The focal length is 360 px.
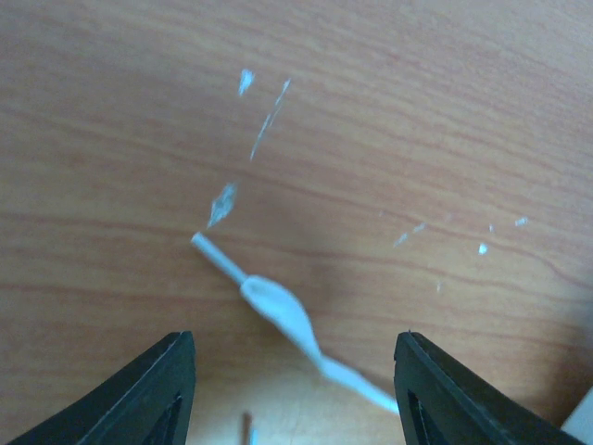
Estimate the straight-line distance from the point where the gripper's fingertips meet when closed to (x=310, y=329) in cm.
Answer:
1.7

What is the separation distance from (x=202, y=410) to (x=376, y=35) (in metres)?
0.13

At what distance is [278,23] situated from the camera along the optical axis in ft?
0.38

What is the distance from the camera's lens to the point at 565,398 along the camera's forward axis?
14.8 centimetres

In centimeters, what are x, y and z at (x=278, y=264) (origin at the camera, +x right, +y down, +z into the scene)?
(-0.4, 1.2, 10.9)

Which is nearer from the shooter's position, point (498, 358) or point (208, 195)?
point (208, 195)

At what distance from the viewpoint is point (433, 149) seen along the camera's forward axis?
0.13 meters

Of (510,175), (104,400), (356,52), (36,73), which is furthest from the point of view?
(510,175)

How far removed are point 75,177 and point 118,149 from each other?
0.01 meters

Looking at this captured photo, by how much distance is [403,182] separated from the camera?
12.7 cm

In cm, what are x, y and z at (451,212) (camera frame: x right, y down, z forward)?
(5.9, -0.4, 13.4)

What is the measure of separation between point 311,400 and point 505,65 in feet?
0.50

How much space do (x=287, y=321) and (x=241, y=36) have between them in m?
0.09

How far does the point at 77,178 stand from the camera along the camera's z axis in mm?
93

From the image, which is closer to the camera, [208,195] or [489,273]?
[208,195]

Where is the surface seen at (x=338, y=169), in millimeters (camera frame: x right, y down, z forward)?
(15, -18, 119)

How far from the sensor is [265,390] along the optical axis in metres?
0.10

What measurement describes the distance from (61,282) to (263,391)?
6.2 cm

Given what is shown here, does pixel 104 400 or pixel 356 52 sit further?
pixel 356 52

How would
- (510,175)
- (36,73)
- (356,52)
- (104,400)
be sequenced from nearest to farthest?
(104,400) → (36,73) → (356,52) → (510,175)

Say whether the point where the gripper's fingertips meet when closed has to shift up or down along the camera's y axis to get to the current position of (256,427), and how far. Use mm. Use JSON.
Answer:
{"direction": "down", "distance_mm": 24}

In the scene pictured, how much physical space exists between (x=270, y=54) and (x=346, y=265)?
0.233 ft

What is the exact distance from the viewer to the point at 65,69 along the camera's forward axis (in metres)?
0.09

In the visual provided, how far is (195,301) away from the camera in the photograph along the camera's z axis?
10.0 cm

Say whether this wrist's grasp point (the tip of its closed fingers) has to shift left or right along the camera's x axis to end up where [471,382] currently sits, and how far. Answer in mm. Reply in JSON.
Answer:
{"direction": "right", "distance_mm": 33}

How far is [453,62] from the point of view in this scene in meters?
0.14

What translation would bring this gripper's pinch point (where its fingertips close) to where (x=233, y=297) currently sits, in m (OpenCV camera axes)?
(-0.018, -0.013, 0.009)
